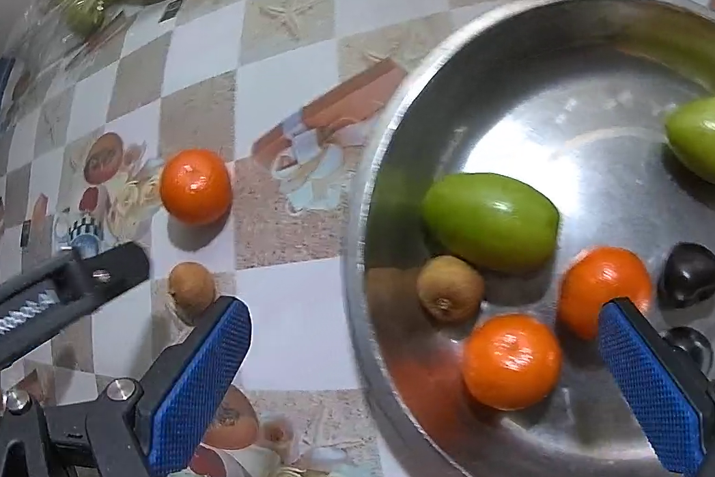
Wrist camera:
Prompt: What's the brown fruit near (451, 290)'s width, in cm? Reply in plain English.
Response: My estimate is 2.7 centimetres.

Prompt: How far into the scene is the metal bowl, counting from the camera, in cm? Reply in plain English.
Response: 19.3 centimetres or so.

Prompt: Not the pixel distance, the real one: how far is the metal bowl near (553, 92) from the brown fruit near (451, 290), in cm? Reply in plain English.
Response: Approximately 10.7 centimetres.

